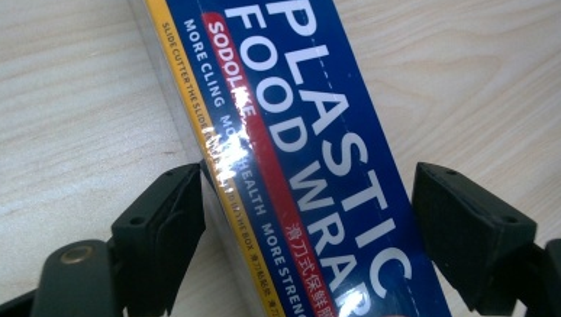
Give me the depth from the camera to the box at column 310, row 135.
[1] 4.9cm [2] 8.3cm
2
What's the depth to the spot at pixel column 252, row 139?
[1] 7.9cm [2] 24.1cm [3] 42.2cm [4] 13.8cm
1
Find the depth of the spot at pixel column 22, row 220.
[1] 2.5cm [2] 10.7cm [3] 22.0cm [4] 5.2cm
2
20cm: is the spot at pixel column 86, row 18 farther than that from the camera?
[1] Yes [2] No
2
